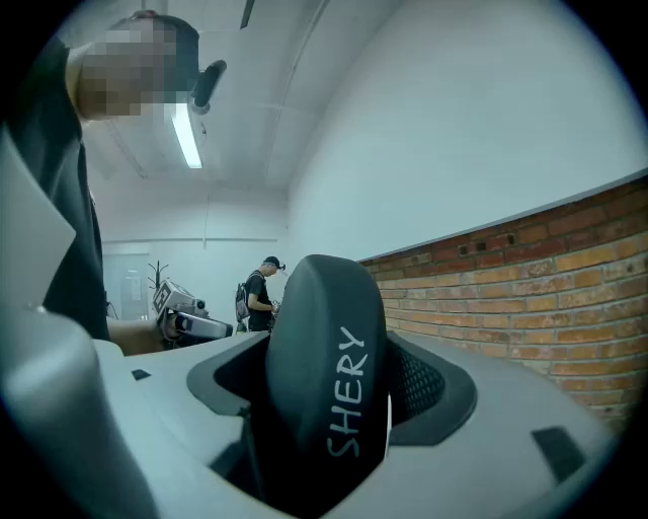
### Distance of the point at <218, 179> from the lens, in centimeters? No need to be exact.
Close to 218 cm.

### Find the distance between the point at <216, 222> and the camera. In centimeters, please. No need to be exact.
Approximately 220 cm.

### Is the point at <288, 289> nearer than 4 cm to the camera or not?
Nope.

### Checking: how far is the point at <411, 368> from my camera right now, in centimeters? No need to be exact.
Roughly 7 cm from the viewpoint.

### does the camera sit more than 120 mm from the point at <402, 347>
Nope.

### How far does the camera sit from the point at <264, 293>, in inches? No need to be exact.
Roughly 64 in from the viewpoint.

